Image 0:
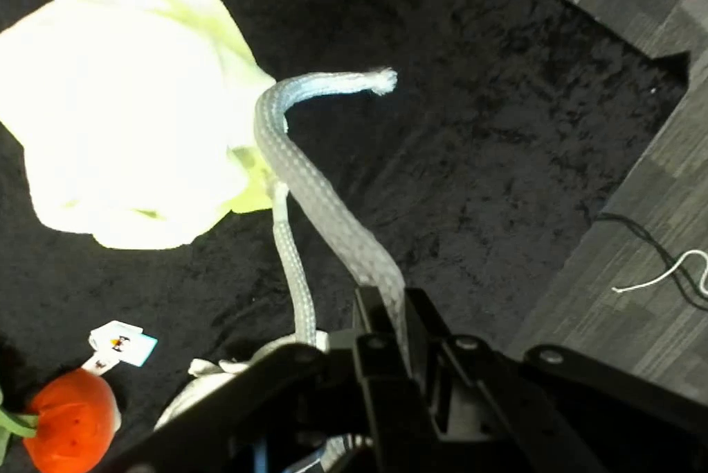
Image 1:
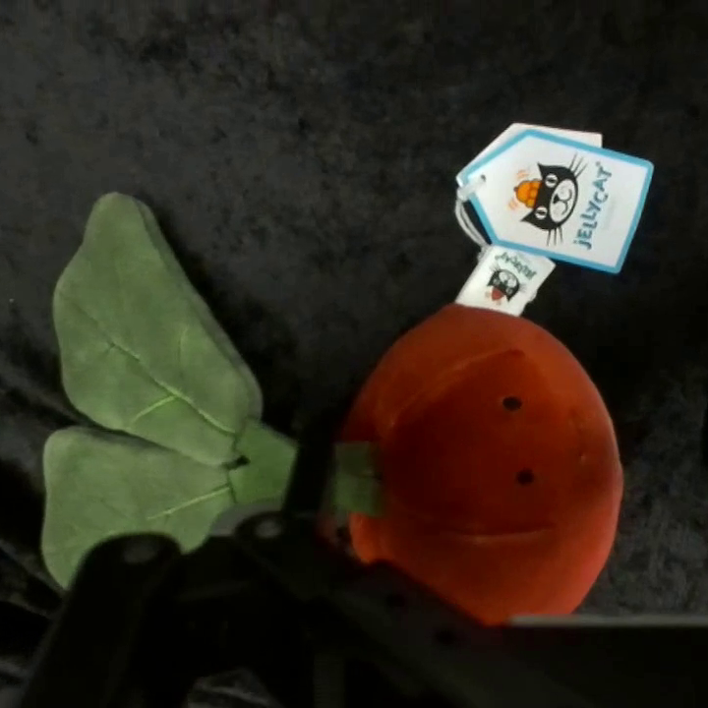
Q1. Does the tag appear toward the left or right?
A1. right

